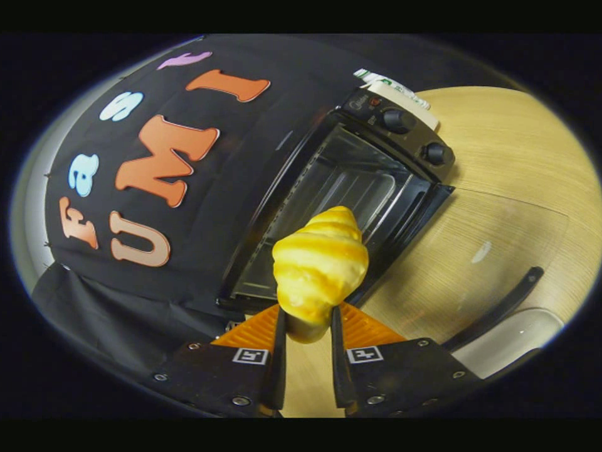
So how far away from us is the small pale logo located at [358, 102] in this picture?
In this image, the depth of the small pale logo located at [358, 102] is roughly 160 mm.
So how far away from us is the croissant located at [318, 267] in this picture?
In this image, the depth of the croissant located at [318, 267] is roughly 120 mm.
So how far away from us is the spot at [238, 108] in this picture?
In this image, the depth of the spot at [238, 108] is roughly 625 mm.
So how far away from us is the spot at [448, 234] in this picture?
In this image, the depth of the spot at [448, 234] is roughly 201 mm.
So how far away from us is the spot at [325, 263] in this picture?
In this image, the depth of the spot at [325, 263] is roughly 119 mm.
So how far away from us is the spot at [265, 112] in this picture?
In this image, the depth of the spot at [265, 112] is roughly 654 mm.
